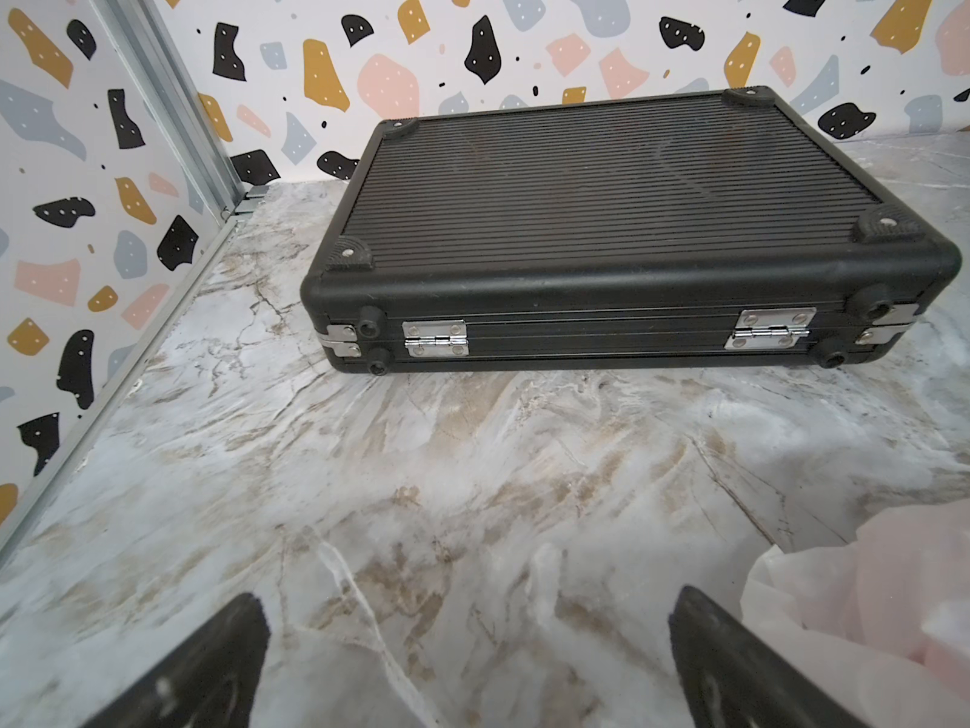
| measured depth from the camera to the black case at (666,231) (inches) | 7.7 |
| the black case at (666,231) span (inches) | 11.1 |
